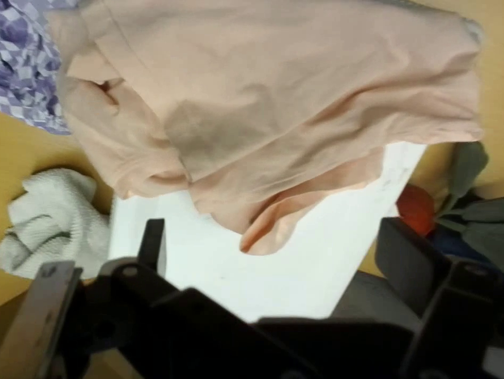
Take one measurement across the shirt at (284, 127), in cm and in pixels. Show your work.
Actual size ~ 33.1 cm
Edge pixels: (69, 127), (480, 127)
Apparent size = 480 - 69 = 411 px
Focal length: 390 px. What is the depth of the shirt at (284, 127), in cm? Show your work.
Depth = focal length * actual size / apparent size = 390 * 33.1 / 411 = 31.4 cm
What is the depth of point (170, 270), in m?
0.423
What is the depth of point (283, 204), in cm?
32.7
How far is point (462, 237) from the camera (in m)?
0.506
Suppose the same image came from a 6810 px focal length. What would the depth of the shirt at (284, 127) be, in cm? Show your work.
Depth = focal length * actual size / apparent size = 6810 * 33.1 / 411 = 548.4 cm
